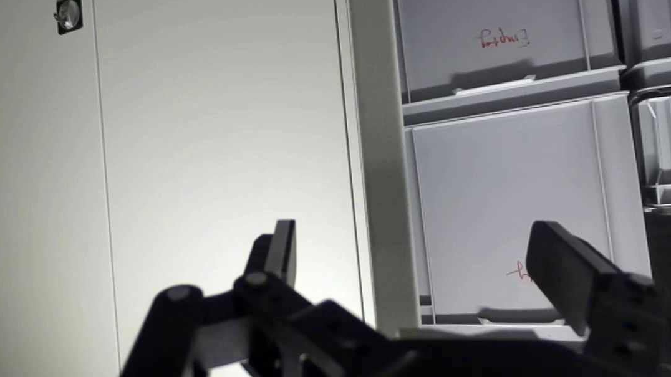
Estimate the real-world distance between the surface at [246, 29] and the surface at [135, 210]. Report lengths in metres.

Approximately 0.494 m

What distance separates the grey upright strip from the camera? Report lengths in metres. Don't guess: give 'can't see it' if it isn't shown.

Approximately 0.166 m

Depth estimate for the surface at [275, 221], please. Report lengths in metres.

Approximately 0.874 m

